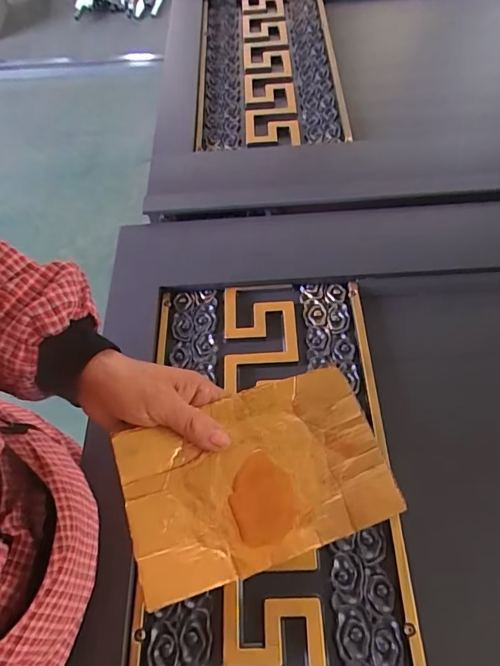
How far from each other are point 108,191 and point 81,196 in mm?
134

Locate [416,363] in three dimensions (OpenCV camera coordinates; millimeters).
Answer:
(205, 37, 547)

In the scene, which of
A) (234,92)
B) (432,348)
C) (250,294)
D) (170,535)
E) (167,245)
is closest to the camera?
(170,535)

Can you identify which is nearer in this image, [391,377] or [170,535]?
[170,535]

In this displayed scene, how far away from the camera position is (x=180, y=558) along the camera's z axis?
273mm

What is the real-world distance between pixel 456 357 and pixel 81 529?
1.439ft

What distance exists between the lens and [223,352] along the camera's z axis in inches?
22.35

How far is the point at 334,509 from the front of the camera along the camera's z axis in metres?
0.286

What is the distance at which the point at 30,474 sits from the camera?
0.355 meters

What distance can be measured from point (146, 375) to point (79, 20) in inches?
84.51

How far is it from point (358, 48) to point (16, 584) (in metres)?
1.123

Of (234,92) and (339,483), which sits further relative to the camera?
(234,92)

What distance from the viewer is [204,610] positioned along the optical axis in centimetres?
42.6

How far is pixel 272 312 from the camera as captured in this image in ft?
1.937

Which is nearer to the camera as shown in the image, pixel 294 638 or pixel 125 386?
pixel 125 386

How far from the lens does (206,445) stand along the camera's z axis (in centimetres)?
30.3

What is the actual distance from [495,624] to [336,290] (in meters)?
0.399

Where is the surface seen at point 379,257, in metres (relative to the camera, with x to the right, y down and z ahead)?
(0.201, -0.117, 0.687)

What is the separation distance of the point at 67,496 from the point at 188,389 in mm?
154

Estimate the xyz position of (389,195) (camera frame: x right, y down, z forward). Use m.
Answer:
(0.201, -0.198, 0.641)

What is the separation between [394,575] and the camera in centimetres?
42.9

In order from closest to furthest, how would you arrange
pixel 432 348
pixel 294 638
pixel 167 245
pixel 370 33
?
1. pixel 294 638
2. pixel 432 348
3. pixel 167 245
4. pixel 370 33

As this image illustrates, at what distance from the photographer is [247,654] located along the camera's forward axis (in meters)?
0.405
